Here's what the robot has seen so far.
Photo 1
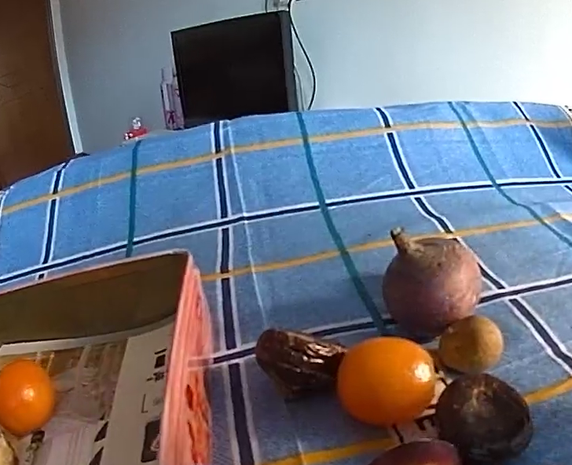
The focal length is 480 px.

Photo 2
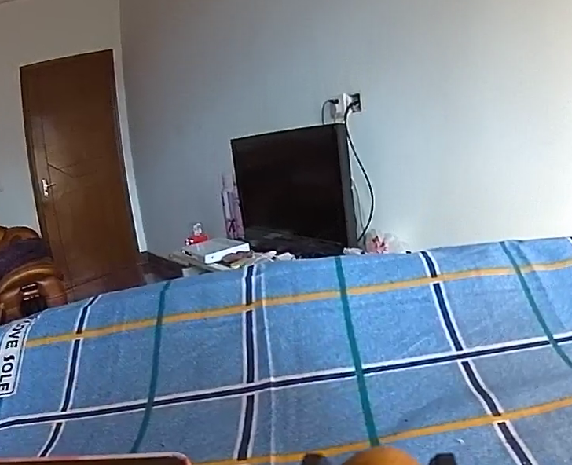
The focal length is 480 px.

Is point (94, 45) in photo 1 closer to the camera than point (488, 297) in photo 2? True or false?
False
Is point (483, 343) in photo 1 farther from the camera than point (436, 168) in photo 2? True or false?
False
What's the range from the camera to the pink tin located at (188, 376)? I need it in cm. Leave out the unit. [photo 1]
17.5
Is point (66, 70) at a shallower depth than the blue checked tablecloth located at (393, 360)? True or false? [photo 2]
False
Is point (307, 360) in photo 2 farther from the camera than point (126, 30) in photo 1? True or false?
False
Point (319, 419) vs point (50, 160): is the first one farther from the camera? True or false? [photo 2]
False
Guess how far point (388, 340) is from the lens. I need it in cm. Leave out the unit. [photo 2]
34.7
